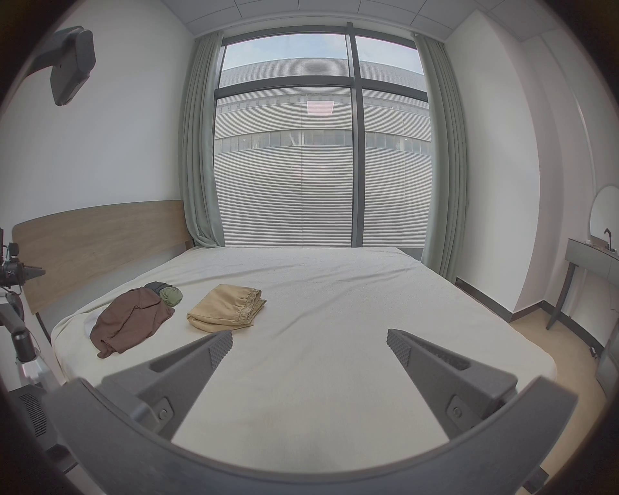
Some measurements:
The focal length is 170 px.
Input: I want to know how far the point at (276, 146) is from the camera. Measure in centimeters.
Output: 140.5
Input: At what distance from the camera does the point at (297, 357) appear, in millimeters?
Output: 396
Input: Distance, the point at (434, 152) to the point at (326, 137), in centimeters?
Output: 101.4
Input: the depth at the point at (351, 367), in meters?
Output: 0.355
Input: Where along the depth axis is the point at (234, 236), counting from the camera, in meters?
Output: 1.583
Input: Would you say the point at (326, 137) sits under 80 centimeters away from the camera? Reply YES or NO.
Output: NO
